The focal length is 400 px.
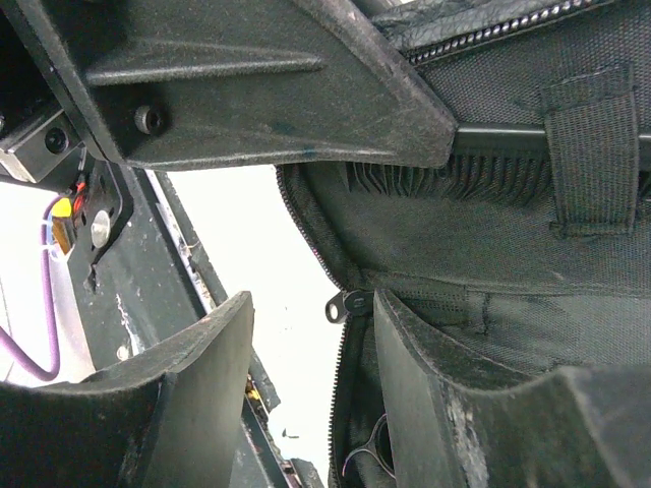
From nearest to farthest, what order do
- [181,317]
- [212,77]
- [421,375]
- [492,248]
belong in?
[421,375] < [212,77] < [492,248] < [181,317]

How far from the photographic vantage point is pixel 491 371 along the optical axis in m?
0.07

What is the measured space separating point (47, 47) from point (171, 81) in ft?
0.08

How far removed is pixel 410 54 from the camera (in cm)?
8.2

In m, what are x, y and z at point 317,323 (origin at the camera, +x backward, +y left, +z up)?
(-0.177, 0.005, -0.034)

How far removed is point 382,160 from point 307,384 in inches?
4.64

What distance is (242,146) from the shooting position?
9.9cm

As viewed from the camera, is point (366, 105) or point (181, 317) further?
point (181, 317)

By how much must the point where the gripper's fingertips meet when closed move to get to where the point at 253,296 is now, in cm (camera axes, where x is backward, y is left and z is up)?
(-5.6, 3.2, -0.6)

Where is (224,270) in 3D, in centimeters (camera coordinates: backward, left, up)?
(-22.2, 5.8, -1.4)

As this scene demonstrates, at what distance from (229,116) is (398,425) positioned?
0.09 metres

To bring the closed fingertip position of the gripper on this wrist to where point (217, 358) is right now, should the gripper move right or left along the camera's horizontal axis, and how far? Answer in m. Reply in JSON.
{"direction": "left", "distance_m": 0.021}

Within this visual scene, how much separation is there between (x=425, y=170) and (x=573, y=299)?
56 millimetres

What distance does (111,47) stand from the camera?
8.4 cm

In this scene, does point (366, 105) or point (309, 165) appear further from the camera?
point (309, 165)

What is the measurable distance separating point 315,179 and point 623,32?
8.4 cm

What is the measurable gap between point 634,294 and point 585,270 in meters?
0.01

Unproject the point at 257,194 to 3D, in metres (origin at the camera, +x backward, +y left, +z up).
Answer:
(-0.212, 0.037, 0.027)

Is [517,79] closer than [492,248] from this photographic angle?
Yes

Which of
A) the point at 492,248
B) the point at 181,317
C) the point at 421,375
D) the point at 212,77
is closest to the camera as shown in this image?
the point at 421,375

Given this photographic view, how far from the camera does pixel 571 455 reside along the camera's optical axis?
0.107ft

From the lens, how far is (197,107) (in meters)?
0.10

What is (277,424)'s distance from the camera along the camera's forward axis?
0.675ft

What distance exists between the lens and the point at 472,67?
0.268 ft

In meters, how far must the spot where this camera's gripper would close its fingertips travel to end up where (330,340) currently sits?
0.03

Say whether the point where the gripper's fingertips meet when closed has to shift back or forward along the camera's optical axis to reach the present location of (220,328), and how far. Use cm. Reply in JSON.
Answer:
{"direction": "back", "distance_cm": 4.7}

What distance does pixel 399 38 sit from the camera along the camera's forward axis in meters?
0.08
